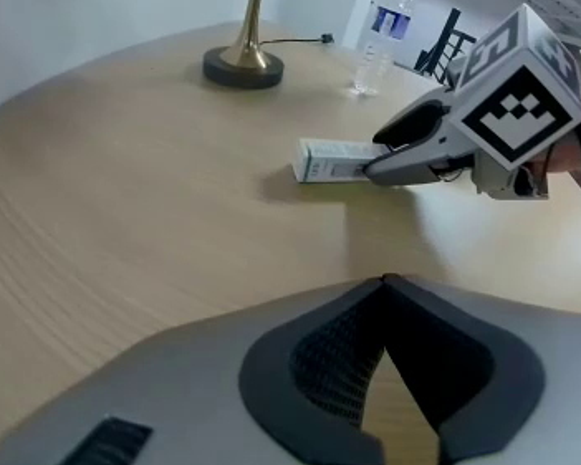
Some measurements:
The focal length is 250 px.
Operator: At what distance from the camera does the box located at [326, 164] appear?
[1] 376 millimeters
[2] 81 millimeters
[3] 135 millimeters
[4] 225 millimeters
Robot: 4
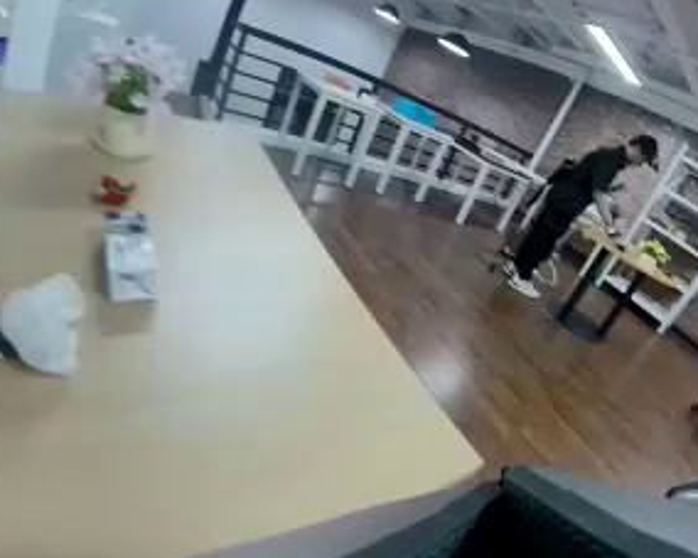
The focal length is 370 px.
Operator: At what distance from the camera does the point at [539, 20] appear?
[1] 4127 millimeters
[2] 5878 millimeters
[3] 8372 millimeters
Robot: 1
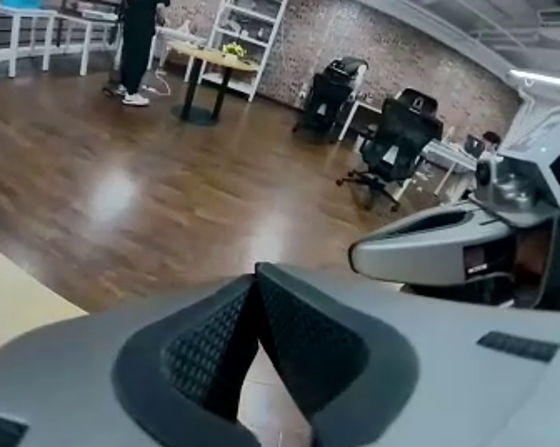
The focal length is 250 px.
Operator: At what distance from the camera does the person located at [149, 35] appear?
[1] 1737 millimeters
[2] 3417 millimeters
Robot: 1
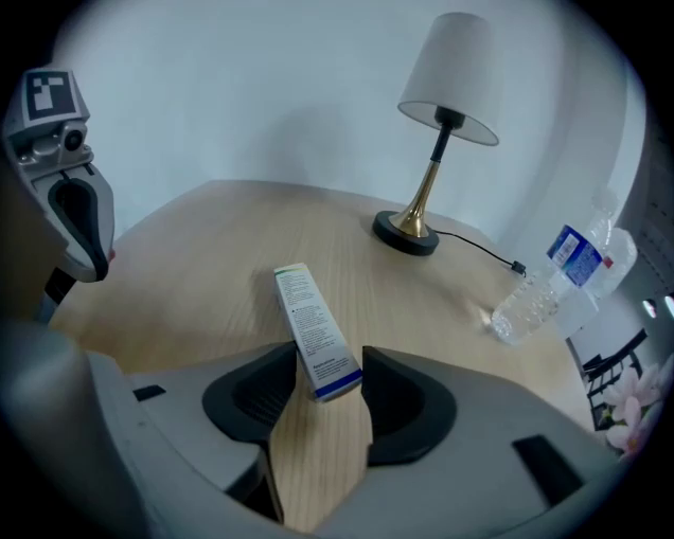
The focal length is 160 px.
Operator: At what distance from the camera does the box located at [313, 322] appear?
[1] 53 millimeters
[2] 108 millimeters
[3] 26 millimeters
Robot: 2
